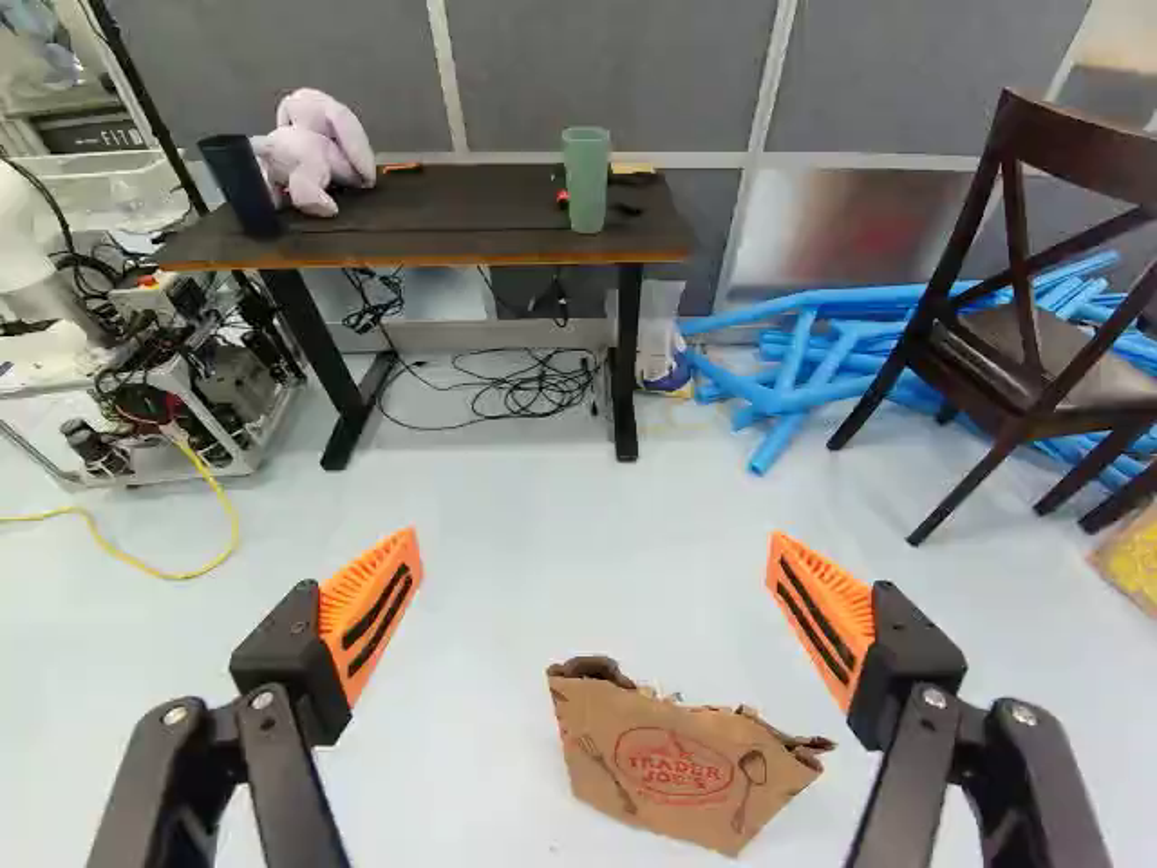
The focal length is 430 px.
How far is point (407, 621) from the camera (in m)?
0.972
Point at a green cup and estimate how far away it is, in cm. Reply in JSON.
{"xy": [586, 176], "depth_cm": 80.2}
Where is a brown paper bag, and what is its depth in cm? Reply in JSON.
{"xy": [684, 765], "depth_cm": 62.9}
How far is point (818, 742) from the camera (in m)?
0.522
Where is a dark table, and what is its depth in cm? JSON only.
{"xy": [452, 214], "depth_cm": 95.8}
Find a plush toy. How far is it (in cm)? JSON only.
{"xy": [311, 152], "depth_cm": 89.0}
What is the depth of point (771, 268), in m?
1.511
